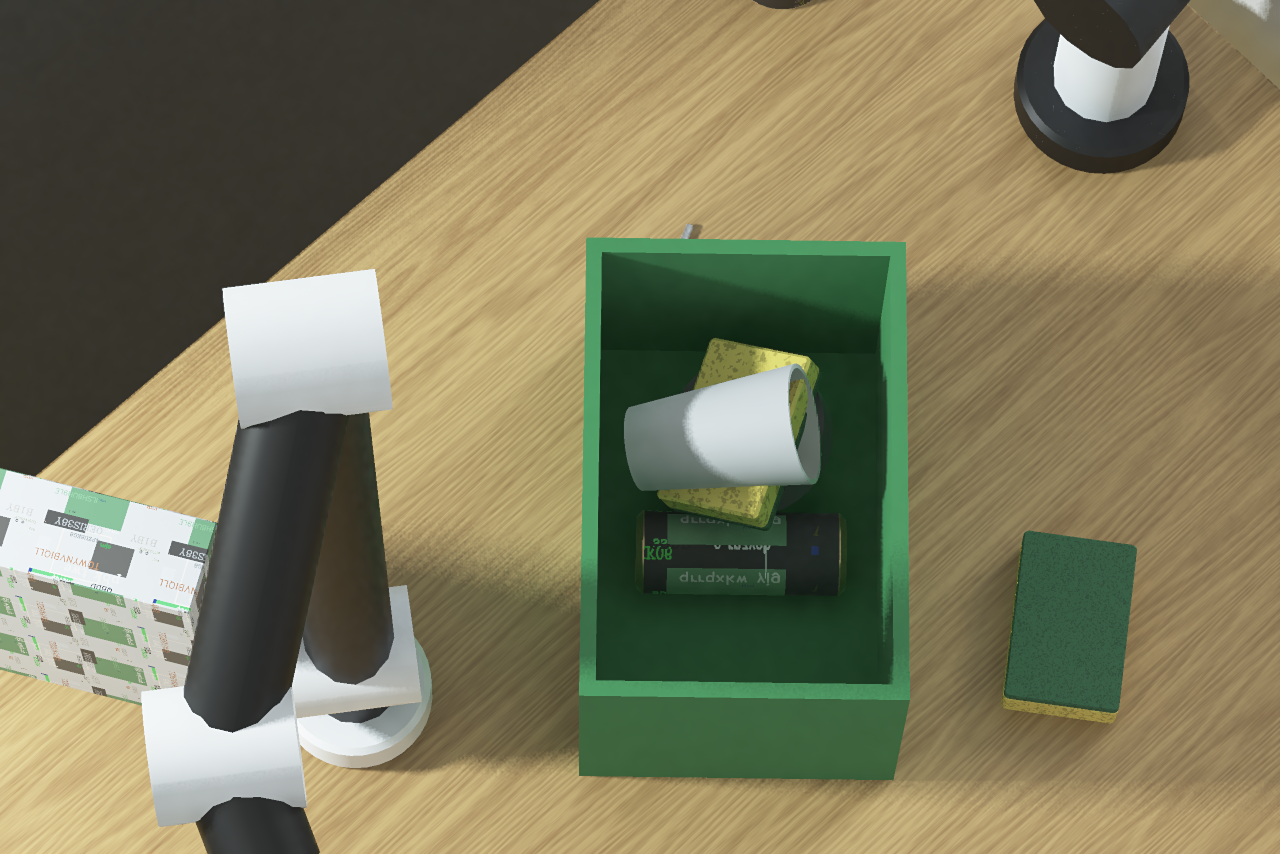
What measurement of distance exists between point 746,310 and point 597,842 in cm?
35.4

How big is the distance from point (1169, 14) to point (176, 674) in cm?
74.6

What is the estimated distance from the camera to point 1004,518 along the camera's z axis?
10.580 feet

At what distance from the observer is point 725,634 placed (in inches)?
125.66

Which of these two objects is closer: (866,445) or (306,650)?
(306,650)

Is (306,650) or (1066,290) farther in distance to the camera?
(1066,290)

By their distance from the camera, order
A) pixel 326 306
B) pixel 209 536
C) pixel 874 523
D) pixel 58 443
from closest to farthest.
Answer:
pixel 326 306 < pixel 209 536 < pixel 874 523 < pixel 58 443

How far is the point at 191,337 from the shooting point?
418.9 cm

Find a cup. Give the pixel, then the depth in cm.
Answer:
(724, 436), 308.8 cm

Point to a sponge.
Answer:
(1069, 627)

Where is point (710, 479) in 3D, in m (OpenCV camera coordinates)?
(0.044, 0.033, 3.107)

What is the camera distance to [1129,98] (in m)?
3.258

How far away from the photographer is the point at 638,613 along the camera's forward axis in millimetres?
3196

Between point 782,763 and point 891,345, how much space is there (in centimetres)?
27.5

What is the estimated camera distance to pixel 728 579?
3.162 m

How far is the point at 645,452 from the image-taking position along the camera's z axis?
3.108 meters

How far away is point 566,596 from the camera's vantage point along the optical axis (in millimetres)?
3203

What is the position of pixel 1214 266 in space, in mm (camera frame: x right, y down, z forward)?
(380, -106, 3289)

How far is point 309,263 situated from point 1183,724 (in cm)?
64.8
